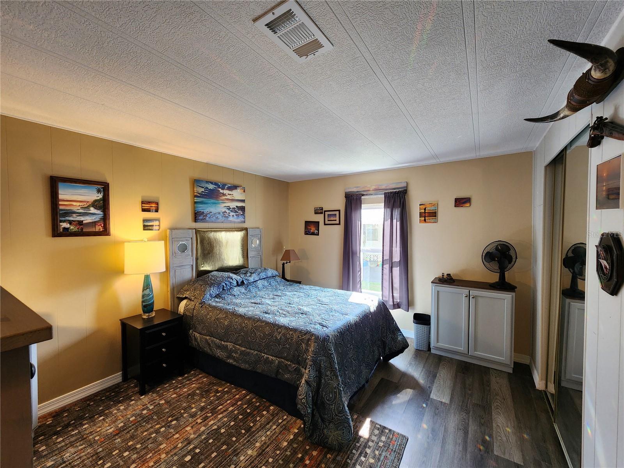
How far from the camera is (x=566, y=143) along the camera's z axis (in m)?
1.87

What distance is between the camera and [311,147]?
2867 mm

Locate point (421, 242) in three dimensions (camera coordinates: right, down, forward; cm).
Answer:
(158, 12, 370)

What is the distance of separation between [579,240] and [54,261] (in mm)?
4078

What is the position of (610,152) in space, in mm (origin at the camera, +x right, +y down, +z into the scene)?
(1368, -373, 1172)

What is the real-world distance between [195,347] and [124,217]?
161 centimetres

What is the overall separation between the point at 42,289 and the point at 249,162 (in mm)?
2480

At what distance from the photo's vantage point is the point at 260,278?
12.1 feet

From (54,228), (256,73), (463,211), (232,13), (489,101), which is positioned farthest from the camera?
(463,211)

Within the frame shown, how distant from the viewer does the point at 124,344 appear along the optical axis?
2684mm

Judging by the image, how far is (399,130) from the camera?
2.37 m

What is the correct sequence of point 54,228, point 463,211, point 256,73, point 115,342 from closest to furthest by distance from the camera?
point 256,73
point 54,228
point 115,342
point 463,211

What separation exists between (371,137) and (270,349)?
2210mm

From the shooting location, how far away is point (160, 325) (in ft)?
8.55

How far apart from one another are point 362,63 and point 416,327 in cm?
319

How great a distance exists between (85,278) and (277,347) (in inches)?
78.4

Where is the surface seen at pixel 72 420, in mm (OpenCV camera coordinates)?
(-2005, 1564, 2143)

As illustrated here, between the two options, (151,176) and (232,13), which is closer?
(232,13)

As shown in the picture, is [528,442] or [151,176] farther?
[151,176]

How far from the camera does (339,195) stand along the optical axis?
4449mm

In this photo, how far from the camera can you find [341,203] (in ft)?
14.5

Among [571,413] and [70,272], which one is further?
[70,272]

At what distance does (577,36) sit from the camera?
1.22m
